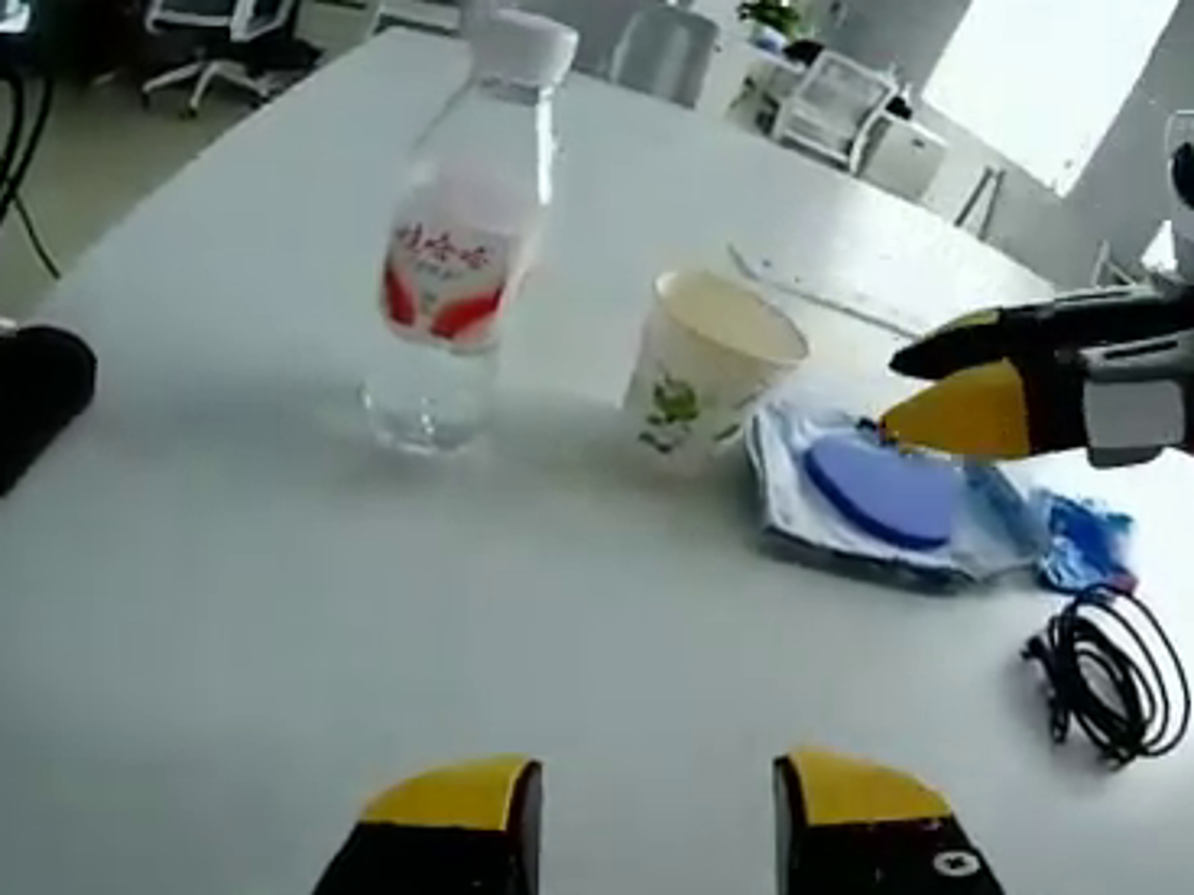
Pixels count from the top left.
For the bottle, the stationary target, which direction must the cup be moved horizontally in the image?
left
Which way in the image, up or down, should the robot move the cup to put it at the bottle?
up
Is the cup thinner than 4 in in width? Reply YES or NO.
YES
